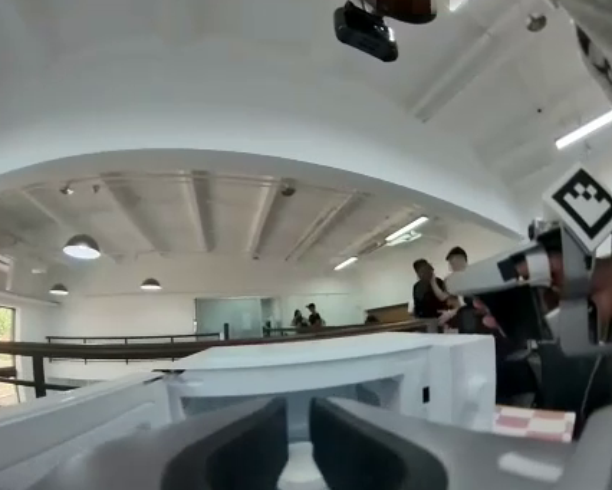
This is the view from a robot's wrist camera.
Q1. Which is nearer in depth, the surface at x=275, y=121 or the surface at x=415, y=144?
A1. Looking at the surface at x=275, y=121 and the surface at x=415, y=144, the camera sits closer to the surface at x=275, y=121.

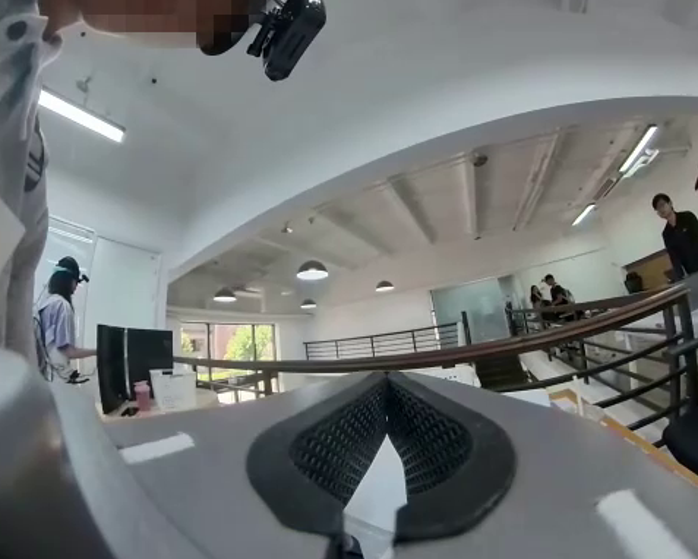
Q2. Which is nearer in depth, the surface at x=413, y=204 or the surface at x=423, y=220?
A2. Looking at the surface at x=413, y=204 and the surface at x=423, y=220, the camera sits closer to the surface at x=413, y=204.

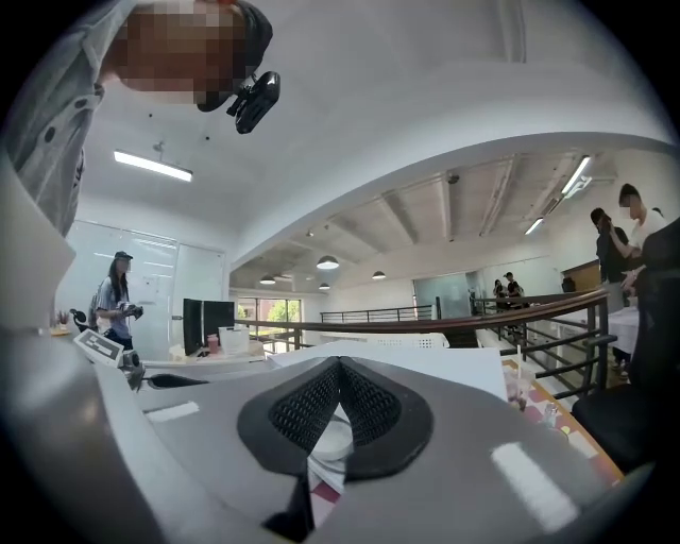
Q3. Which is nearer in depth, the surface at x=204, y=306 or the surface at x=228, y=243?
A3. Looking at the surface at x=204, y=306 and the surface at x=228, y=243, the camera sits closer to the surface at x=204, y=306.

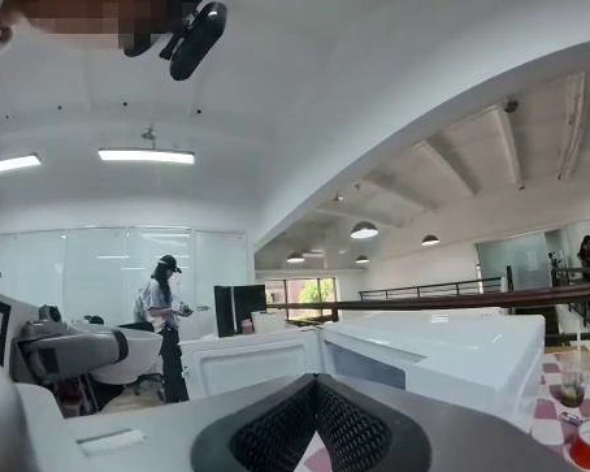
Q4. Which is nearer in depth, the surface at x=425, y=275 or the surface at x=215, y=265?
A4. Looking at the surface at x=425, y=275 and the surface at x=215, y=265, the camera sits closer to the surface at x=215, y=265.

